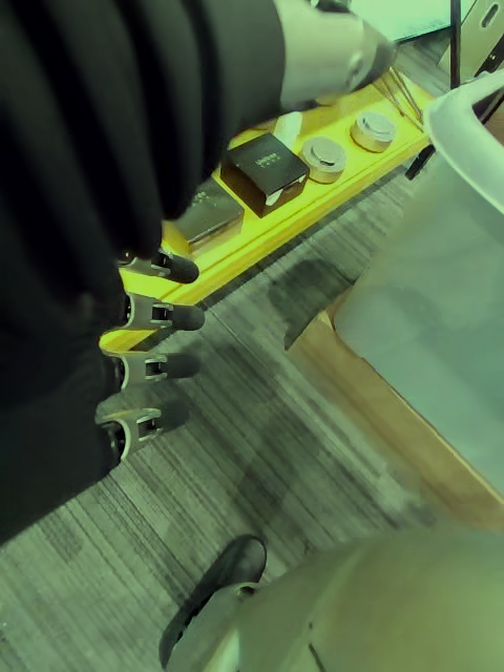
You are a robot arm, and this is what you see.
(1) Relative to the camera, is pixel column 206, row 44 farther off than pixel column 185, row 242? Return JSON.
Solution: {"value": false}
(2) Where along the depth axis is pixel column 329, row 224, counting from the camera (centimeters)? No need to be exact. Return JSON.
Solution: {"value_cm": 78}
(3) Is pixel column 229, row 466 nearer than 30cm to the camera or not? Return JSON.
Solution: {"value": false}
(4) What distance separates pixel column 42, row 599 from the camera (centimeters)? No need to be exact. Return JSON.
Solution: {"value_cm": 45}
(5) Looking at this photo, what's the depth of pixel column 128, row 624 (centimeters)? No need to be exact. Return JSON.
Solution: {"value_cm": 45}
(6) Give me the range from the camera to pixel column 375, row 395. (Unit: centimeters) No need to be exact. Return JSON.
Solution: {"value_cm": 54}
